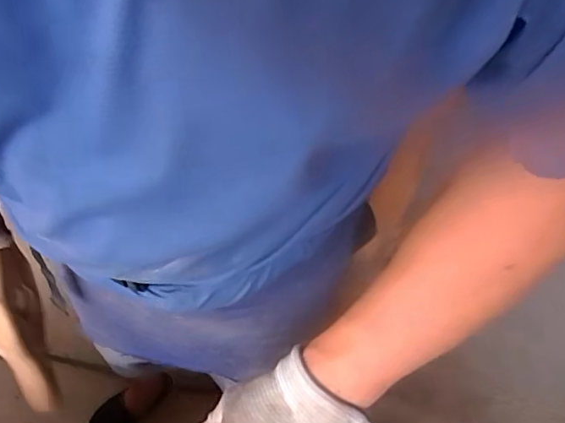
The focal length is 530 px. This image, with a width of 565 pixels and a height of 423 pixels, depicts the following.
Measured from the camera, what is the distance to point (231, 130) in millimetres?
235

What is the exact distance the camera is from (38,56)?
0.755 feet

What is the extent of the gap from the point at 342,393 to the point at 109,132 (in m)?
0.256

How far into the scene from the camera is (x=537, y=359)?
4.429 ft

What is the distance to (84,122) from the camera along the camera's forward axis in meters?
0.258

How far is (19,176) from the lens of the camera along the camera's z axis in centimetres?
31.4

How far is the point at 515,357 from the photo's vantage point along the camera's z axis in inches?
52.74

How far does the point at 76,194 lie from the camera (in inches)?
11.83

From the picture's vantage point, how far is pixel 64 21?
0.211m

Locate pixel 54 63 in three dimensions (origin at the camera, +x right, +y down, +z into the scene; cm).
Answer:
(-10.2, -6.6, 23.3)

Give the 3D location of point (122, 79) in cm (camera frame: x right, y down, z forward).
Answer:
(-6.9, -5.6, 22.9)

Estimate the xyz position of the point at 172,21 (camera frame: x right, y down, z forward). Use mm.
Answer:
(-41, -68, 200)

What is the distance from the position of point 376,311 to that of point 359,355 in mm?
35

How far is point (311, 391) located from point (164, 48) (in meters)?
0.277

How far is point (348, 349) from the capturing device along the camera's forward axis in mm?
395

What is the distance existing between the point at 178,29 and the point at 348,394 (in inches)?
11.52
